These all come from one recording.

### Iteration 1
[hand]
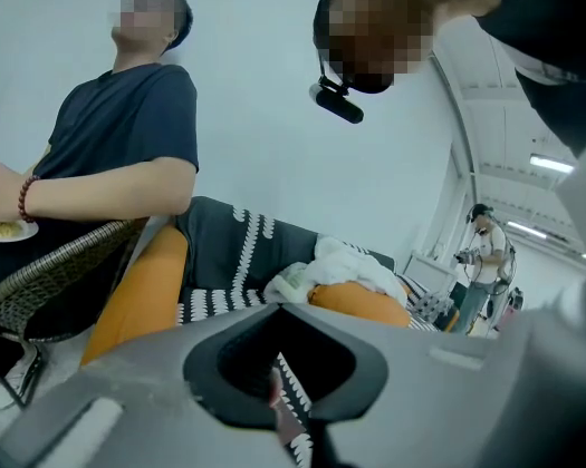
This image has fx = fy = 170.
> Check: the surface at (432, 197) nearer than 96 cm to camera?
no
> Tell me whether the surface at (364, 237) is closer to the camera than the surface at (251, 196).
no

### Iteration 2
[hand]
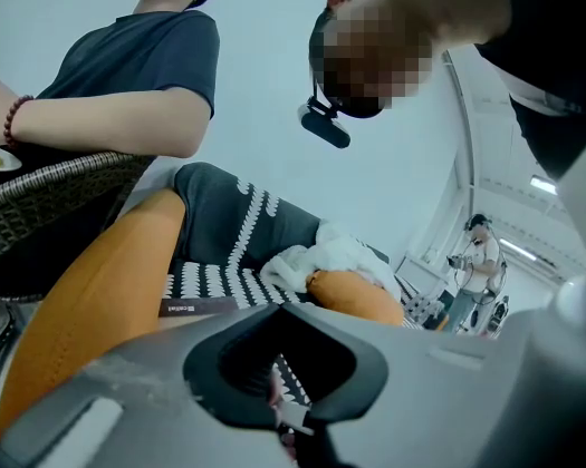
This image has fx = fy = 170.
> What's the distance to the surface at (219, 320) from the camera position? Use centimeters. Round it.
Roughly 8 cm from the viewpoint.
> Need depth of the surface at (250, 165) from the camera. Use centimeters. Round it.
That's 56 cm.
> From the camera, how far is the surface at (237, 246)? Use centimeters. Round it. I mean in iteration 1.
The surface at (237, 246) sits about 58 cm away.

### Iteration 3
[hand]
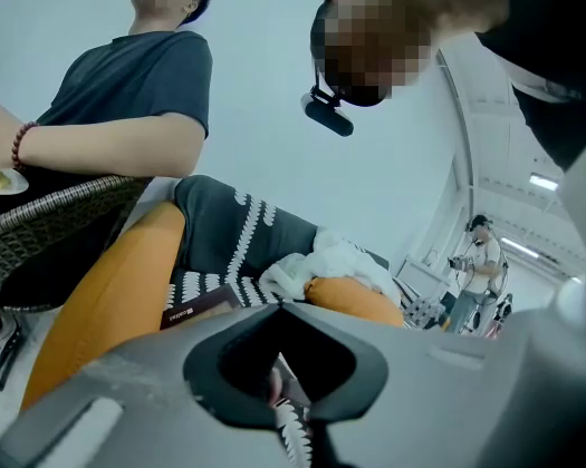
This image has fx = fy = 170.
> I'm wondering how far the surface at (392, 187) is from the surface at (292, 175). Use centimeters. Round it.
About 76 cm, straight-line.
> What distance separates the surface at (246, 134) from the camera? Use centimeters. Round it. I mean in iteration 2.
Around 51 cm.

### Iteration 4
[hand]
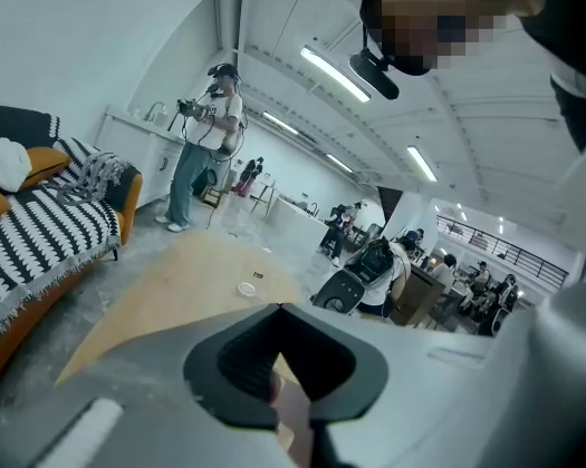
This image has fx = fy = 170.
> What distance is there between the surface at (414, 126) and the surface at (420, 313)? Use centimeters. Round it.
About 284 cm.
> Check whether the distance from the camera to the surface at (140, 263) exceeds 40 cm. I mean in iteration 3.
no
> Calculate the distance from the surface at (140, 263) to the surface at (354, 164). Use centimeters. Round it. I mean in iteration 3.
Estimated: 90 cm.
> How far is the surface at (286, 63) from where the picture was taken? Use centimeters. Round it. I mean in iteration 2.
45 cm.
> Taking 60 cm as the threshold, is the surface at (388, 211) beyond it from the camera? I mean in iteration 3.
yes
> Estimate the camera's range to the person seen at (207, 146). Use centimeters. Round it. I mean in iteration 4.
Estimated at 113 cm.
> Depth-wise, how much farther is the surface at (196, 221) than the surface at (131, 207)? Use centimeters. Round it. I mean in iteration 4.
114 cm behind.
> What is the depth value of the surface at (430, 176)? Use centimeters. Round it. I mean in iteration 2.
128 cm.
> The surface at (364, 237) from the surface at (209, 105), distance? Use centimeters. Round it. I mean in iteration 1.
Close to 106 cm.
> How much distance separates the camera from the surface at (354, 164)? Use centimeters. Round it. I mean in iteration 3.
Maybe 81 cm.
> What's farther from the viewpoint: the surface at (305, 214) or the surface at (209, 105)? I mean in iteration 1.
The surface at (305, 214) is the more distant one.
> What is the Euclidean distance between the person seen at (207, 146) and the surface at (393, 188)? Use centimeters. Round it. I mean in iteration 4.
~479 cm
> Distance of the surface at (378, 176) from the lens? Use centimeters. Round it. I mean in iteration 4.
I'd say 444 cm.
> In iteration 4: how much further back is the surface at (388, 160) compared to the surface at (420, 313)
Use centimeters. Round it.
The surface at (388, 160) sits 222 cm further back.
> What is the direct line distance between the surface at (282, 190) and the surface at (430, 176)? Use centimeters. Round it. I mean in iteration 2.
About 147 cm, straight-line.
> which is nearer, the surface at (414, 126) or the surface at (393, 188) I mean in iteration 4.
The surface at (414, 126) is in front.
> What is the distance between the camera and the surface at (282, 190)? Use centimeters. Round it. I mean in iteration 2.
The surface at (282, 190) sits about 66 cm away.
